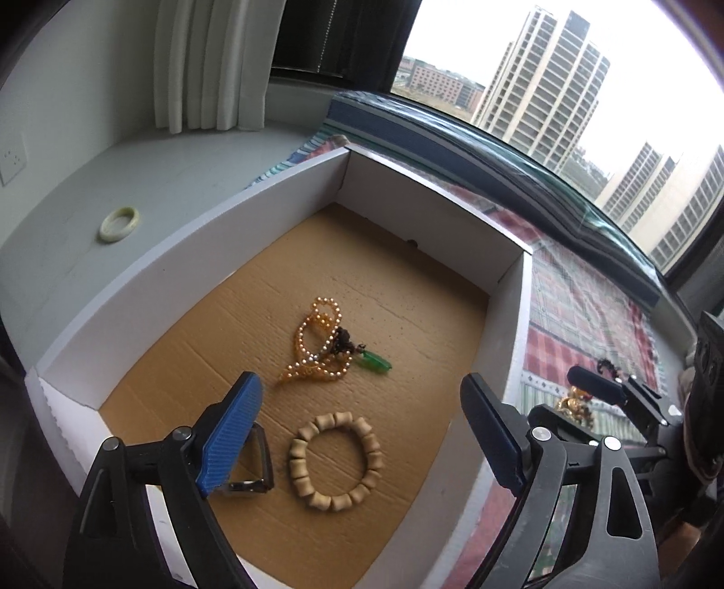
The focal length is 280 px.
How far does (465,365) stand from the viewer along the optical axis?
0.314m

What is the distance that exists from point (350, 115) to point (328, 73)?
22.9 centimetres

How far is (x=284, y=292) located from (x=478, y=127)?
69.3 cm

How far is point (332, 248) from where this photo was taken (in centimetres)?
37.1

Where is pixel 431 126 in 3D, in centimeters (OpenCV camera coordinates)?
(16.3, -39.6, 53.5)

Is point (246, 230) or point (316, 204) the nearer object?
point (246, 230)

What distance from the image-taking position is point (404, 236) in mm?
417

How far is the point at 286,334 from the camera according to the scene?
281mm

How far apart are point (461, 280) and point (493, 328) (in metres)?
0.112

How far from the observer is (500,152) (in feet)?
1.793

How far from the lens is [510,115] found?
0.556 meters

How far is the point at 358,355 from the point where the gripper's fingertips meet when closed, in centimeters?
15.9

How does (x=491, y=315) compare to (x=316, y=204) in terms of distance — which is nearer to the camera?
(x=491, y=315)

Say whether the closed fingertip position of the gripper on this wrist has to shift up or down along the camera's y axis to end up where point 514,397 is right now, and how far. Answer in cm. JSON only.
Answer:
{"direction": "down", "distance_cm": 4.2}

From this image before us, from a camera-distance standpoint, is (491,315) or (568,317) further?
(568,317)

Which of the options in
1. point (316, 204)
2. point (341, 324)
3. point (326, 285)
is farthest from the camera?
point (316, 204)

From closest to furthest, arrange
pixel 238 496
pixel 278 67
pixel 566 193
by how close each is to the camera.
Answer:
pixel 238 496 < pixel 566 193 < pixel 278 67

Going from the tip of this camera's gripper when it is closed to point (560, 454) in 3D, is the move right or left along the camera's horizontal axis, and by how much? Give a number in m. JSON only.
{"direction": "right", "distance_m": 0.060}

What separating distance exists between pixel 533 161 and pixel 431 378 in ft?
2.190

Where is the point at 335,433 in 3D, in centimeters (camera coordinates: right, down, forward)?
(-2.1, 12.1, 23.2)

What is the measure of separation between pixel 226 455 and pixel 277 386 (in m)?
0.179

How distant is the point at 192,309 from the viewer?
10.39 inches

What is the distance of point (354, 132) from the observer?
22.98 inches

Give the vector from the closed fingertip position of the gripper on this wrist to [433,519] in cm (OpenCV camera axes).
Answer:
(5.4, 12.6, 2.3)

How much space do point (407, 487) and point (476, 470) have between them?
94mm

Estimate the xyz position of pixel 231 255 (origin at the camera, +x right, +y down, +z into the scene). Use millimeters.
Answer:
(-141, -48, 282)

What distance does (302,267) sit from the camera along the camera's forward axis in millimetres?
339
